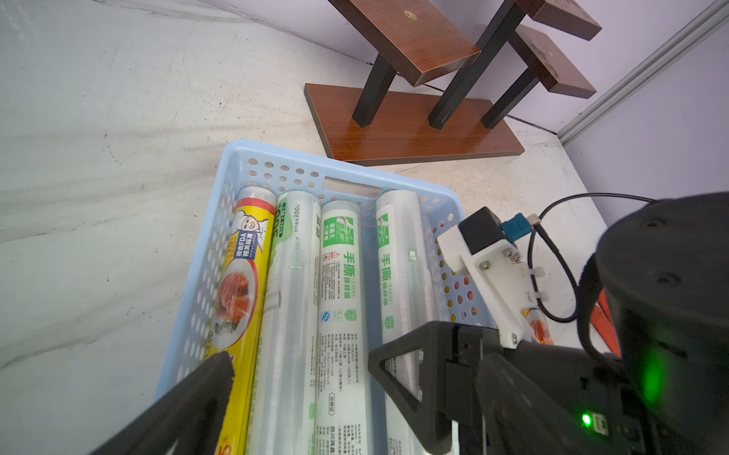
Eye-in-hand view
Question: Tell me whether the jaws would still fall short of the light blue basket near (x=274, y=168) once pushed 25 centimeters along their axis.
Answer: No

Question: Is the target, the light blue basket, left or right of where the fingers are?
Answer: left

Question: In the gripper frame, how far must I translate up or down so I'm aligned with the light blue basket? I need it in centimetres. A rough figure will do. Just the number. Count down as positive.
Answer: -2

